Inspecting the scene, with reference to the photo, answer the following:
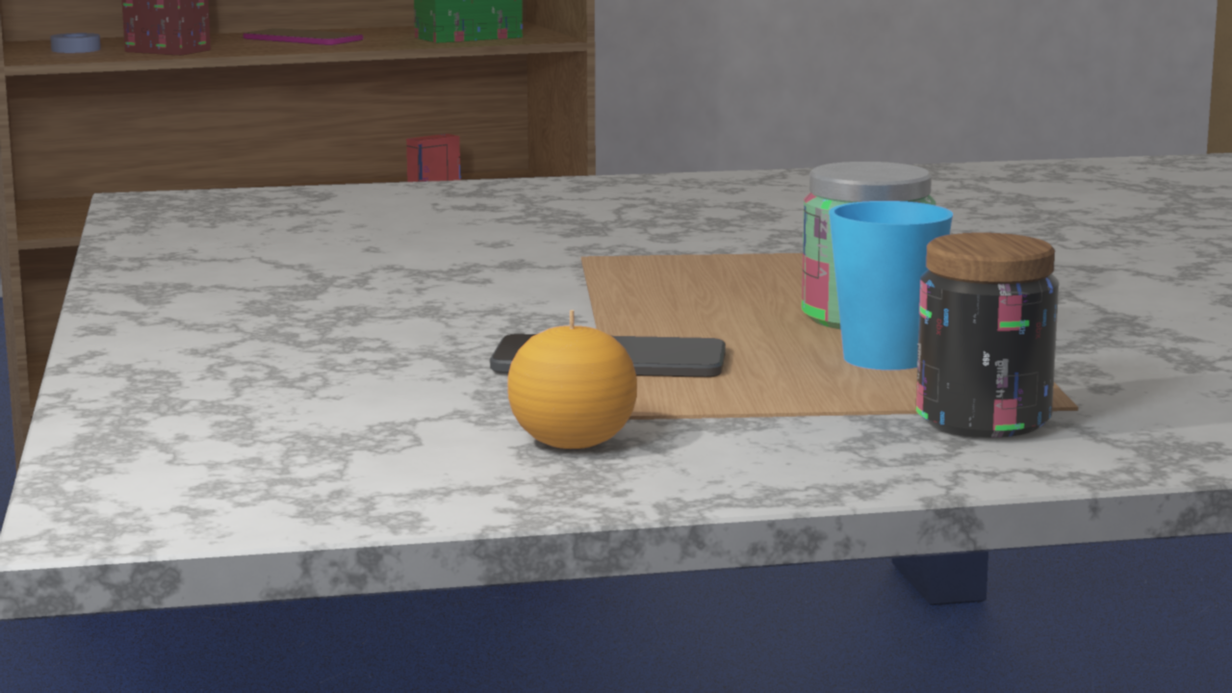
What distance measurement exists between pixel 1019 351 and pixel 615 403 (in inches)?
8.77

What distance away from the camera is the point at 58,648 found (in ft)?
8.39

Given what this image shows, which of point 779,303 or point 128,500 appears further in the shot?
point 779,303

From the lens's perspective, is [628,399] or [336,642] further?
[336,642]

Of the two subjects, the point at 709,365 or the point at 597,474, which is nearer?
the point at 597,474

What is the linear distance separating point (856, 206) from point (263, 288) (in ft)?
1.50

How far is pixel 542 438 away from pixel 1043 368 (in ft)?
0.91

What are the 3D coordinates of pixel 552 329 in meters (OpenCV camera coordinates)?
(-0.034, -0.009, 1.143)

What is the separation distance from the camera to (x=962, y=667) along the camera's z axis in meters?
2.49

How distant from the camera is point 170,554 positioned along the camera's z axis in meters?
0.99

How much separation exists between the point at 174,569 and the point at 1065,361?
602mm

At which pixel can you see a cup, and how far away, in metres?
[883, 277], 1.274 metres

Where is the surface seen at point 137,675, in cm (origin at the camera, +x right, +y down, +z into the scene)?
(-56.5, 38.8, 247.7)

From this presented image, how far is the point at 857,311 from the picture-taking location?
4.235 feet

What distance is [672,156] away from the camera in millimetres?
4765

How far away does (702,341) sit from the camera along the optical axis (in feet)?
4.37

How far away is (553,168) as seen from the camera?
10.023 ft

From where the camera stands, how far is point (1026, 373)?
1148mm
